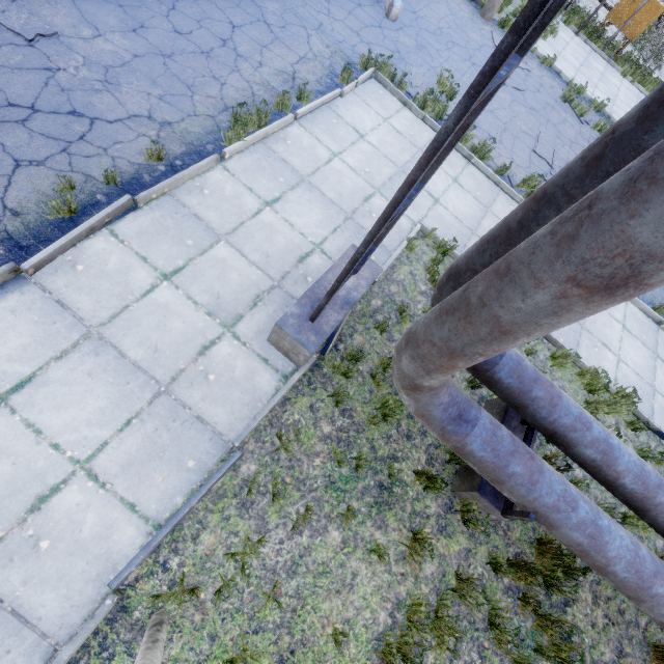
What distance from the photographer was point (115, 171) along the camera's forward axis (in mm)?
4531

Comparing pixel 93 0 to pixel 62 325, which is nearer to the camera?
pixel 62 325

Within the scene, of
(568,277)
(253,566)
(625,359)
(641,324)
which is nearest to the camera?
(568,277)

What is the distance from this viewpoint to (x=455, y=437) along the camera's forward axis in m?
3.45

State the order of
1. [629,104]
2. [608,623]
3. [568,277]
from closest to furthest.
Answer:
[568,277], [608,623], [629,104]

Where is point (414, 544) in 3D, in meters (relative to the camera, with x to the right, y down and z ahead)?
(0.97, 2.49, 3.90)

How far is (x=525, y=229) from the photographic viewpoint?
2699 mm

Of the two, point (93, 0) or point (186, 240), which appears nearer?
point (186, 240)

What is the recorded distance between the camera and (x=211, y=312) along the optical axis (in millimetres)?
4211

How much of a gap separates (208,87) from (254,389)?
17.6ft

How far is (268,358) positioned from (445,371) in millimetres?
2297

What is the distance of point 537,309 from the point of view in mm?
1923

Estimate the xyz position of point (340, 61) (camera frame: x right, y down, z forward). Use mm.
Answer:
(201, -6166, 7574)

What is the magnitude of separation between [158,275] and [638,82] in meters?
23.3

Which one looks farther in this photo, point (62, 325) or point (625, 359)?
point (625, 359)

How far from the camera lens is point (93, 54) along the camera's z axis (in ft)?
17.0

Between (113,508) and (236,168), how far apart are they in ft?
15.8

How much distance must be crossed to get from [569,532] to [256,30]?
32.5ft

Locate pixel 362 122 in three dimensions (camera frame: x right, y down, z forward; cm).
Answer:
(64, -438, 696)

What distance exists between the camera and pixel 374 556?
150 inches

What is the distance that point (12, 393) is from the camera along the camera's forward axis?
10.6 feet

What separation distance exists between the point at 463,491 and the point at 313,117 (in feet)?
22.6

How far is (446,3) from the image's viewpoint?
444 inches
